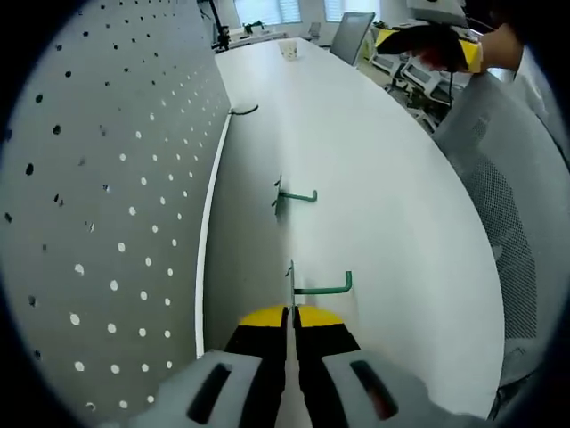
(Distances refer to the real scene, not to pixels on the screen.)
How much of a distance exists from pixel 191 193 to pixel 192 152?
0.05 m

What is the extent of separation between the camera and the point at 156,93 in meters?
0.11

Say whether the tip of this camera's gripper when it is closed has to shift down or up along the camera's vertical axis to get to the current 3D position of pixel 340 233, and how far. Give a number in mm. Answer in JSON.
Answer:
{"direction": "up", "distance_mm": 35}

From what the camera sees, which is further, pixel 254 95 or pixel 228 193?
pixel 254 95

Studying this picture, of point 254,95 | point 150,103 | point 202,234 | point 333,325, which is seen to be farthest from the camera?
point 254,95

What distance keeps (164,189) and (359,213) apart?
185 millimetres

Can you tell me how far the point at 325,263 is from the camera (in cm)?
16.4

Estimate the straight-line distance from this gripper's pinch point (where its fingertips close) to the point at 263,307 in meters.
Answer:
0.04

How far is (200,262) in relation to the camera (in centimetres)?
17.6

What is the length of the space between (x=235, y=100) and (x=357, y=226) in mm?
390

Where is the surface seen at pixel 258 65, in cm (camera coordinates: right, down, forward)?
(-10.9, -57.7, 53.9)

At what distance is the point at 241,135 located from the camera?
28.2 cm

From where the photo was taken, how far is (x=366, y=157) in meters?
0.22

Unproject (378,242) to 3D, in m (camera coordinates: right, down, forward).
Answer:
(0.087, 0.024, 0.165)

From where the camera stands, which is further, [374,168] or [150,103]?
[374,168]

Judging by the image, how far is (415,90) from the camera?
58.36 inches

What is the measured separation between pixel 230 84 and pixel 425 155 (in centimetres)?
54.9

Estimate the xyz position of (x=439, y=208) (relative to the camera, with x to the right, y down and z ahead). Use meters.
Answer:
(0.182, -0.011, 0.171)

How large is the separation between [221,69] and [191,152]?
31.28 inches

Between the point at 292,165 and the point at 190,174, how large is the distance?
122 mm

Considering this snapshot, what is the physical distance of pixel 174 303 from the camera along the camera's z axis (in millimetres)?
119

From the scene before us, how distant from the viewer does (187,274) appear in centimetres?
14.8

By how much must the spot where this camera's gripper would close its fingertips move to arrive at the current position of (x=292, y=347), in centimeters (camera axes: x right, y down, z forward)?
(0.7, 5.7, 0.6)

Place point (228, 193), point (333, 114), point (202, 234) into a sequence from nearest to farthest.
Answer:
point (202, 234)
point (228, 193)
point (333, 114)

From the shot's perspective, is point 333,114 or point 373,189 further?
point 333,114

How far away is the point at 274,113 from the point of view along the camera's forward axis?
30.3 cm

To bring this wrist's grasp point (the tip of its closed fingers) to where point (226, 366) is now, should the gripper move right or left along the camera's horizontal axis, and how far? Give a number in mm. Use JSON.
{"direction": "left", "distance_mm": 19}
